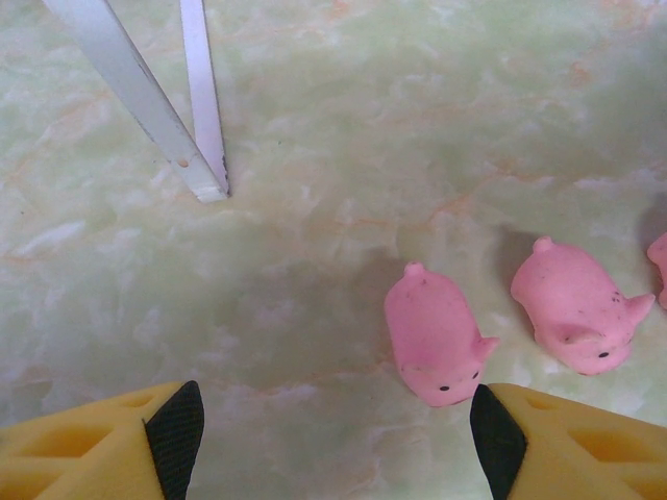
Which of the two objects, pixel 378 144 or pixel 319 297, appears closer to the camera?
pixel 319 297

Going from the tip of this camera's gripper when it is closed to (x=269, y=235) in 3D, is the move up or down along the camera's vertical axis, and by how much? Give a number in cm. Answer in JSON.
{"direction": "up", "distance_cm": 3.6}

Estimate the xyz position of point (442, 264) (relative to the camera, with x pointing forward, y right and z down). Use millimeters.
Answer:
(167, 44, 6)

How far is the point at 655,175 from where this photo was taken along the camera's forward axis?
0.176 metres

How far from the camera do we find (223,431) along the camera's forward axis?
15.0cm

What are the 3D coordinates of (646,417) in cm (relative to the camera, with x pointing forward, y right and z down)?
(14.7, 11.3, 6.1)

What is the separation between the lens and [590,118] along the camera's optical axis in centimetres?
18.5

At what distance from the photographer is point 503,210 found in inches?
6.80

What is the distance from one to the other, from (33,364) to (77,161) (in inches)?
3.53

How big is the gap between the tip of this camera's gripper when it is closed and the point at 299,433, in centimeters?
6.7

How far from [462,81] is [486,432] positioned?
162 mm

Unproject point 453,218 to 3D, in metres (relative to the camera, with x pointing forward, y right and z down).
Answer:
(0.173, 0.051, -0.013)

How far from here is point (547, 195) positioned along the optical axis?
17.4 centimetres

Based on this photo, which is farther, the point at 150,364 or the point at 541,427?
the point at 150,364

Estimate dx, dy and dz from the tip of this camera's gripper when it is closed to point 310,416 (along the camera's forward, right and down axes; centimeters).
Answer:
(5.5, -1.0, 3.2)

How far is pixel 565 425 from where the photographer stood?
0.069 meters

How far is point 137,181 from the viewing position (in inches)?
7.19

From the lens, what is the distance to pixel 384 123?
18.8cm

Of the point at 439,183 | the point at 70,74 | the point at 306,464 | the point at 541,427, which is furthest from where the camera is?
the point at 70,74

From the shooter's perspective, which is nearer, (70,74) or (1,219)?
(1,219)

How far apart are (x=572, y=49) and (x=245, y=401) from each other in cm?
22.0

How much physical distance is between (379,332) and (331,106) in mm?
106

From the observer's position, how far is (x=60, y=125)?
0.193m

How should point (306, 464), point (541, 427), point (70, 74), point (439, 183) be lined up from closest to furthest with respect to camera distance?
point (541, 427) → point (306, 464) → point (439, 183) → point (70, 74)

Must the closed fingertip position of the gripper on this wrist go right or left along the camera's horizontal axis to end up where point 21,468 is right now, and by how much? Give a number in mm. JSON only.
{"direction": "left", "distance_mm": 46}

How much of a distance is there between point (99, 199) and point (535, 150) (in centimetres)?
19.5

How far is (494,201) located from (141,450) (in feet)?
0.513
